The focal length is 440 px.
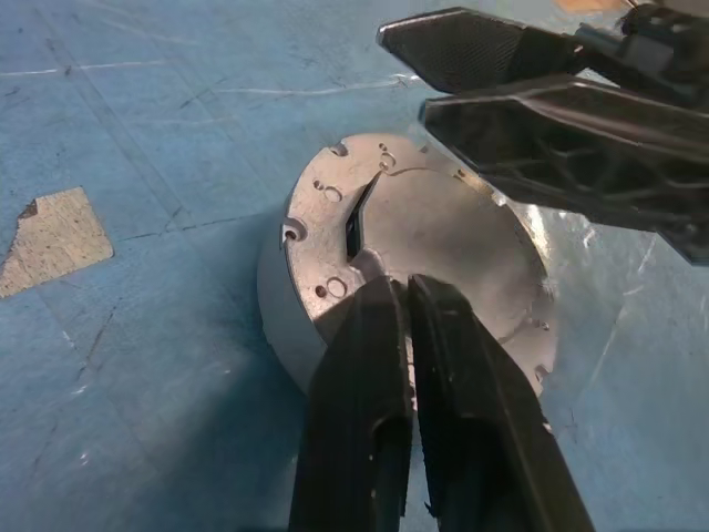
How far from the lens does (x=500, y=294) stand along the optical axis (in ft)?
0.422

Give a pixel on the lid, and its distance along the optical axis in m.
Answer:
[454,238], 0.130 m

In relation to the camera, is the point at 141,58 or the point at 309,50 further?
the point at 309,50

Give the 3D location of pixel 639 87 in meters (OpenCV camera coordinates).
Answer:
(0.085, -0.054, 0.130)

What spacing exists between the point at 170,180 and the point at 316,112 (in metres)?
0.079

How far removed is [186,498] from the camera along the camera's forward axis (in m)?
0.100

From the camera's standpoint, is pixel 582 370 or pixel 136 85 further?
pixel 582 370

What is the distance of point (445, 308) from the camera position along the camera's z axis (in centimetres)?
8.1

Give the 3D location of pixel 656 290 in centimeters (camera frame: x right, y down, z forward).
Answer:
(19.3, 1.6, 27.9)

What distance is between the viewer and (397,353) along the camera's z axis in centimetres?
7.0

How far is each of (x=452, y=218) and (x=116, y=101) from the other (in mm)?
117

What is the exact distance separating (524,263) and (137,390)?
0.118 meters

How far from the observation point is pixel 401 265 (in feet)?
0.378

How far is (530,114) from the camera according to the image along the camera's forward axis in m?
0.089

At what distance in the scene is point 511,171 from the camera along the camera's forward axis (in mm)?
102

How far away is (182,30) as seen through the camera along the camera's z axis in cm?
17.6

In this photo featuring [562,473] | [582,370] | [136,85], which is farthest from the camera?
[582,370]

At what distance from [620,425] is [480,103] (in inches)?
6.99
